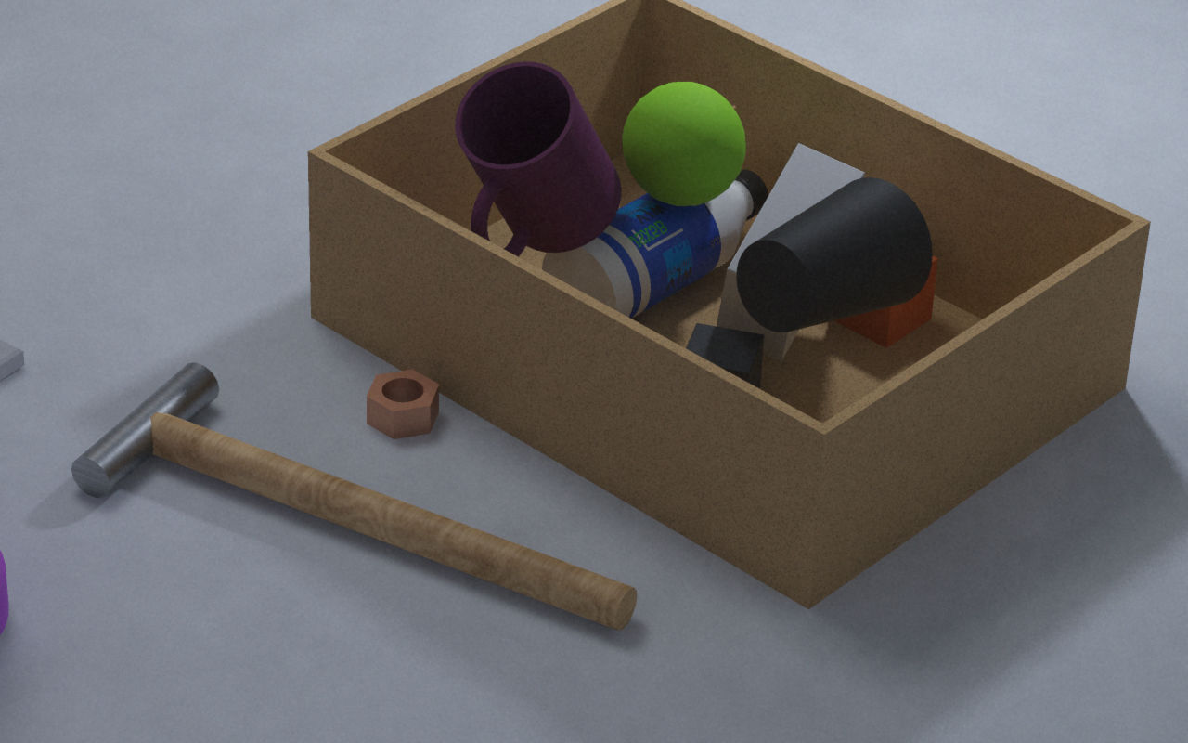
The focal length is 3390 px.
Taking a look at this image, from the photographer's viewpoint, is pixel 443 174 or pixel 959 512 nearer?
pixel 959 512

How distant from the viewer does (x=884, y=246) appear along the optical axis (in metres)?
1.92

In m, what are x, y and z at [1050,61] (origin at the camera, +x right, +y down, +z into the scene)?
(0.320, -0.217, 2.377)

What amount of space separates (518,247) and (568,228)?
32 millimetres

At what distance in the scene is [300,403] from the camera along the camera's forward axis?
6.607 ft

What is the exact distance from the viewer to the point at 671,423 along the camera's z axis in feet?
6.19

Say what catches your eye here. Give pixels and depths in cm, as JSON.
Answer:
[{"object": "nut", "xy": [403, 404], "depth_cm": 198.2}, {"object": "bottle", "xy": [659, 247], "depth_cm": 206.5}]

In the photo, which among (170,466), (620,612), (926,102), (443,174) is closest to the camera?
(620,612)

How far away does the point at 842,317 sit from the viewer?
1924 millimetres

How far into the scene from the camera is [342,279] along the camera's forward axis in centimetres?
204.8

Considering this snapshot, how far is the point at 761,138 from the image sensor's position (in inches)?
85.68

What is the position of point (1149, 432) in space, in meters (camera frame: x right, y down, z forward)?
(0.331, 0.036, 2.018)

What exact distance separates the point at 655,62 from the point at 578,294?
355 mm

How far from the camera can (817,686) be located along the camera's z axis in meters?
1.82

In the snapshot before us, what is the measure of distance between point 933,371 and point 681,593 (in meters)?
0.19

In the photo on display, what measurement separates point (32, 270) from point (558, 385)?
382mm

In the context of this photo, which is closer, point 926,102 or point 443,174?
point 443,174

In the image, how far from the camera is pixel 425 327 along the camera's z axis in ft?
6.59
